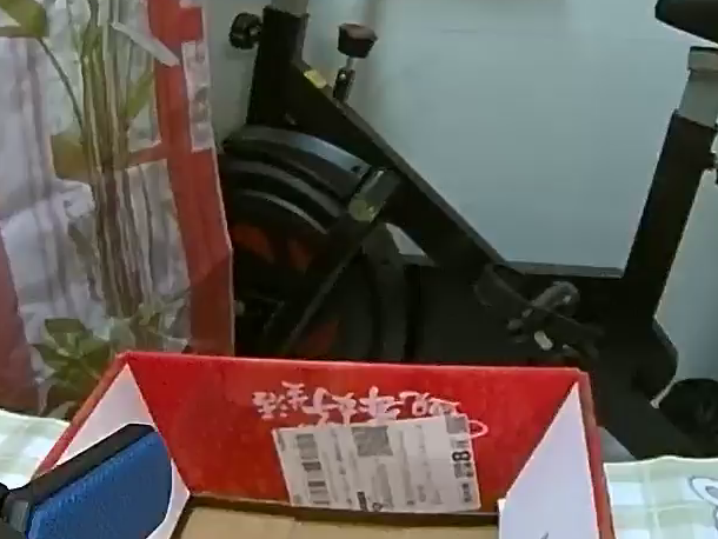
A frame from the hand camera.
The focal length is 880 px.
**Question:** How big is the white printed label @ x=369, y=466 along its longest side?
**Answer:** 130 millimetres

